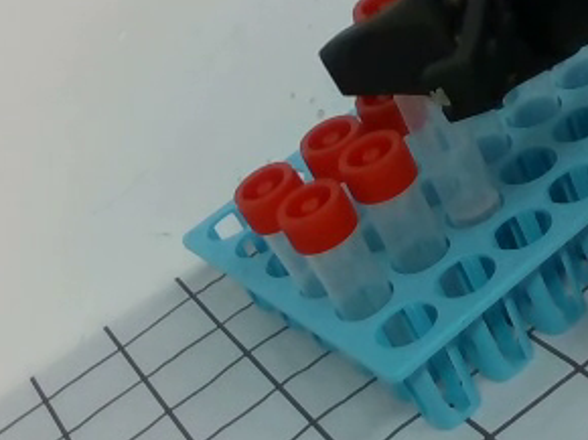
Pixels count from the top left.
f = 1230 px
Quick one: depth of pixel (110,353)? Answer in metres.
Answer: 0.692 metres
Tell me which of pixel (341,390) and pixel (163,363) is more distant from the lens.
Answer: pixel (163,363)
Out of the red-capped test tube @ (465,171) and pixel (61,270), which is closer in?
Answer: the red-capped test tube @ (465,171)
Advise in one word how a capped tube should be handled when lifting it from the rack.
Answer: Gently
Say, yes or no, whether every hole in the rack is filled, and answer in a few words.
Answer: No, some are empty.
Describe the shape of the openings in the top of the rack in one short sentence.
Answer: The openings are round.
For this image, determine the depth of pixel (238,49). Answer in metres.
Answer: 0.695 metres
